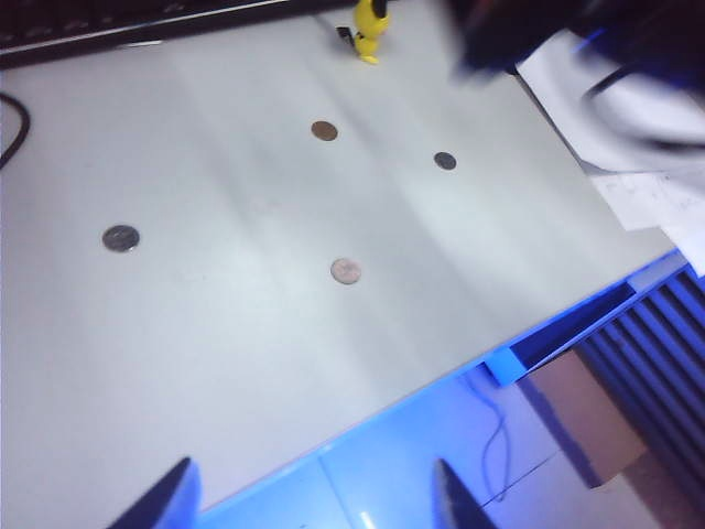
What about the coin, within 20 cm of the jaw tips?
No

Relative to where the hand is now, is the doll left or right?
right

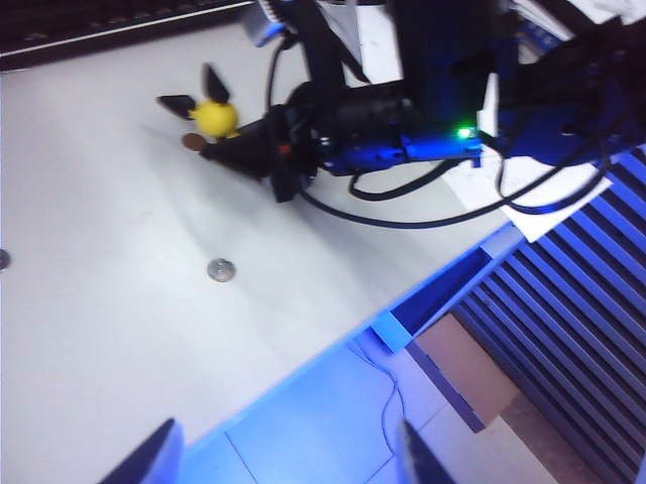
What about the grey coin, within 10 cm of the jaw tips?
No

